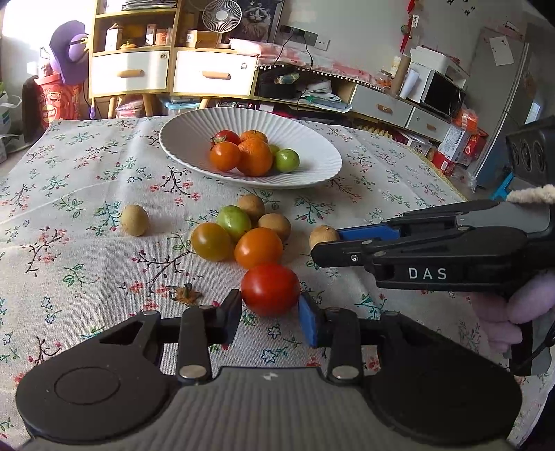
how far between the glossy red cherry tomato located at (271, 293) and the floral-clothed desk located at (86, 243)
15.9 centimetres
What's the range from the camera to the glossy red cherry tomato located at (271, 293)?
13.9 centimetres
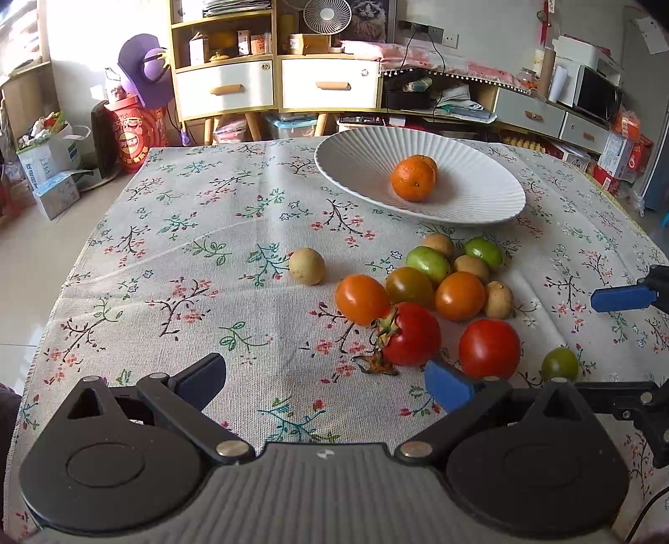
how far between the white plate located at (359, 166) and the spot at (382, 198)
5.3 centimetres
What's the range from the camera to the white plate located at (359, 166)?
30.1 centimetres
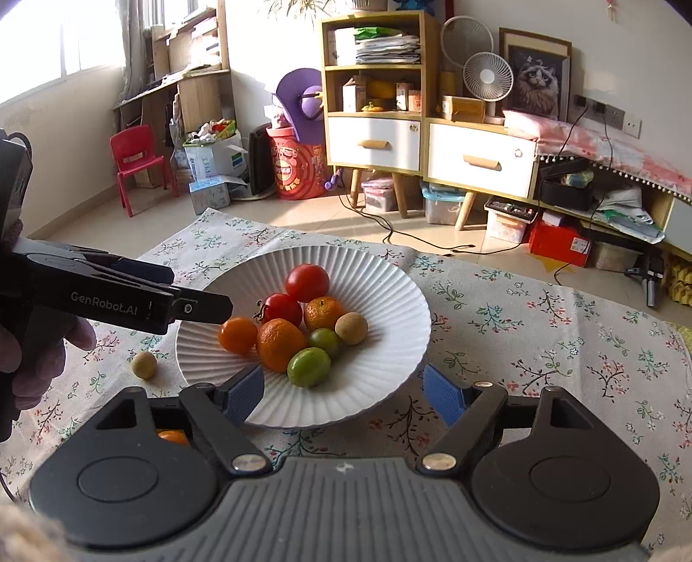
how far between the tan longan located at (352, 328) and the white ribbed plate located at (389, 303)
4.6 centimetres
What's the range from the camera to the tan longan located at (352, 328)?
25.4 centimetres
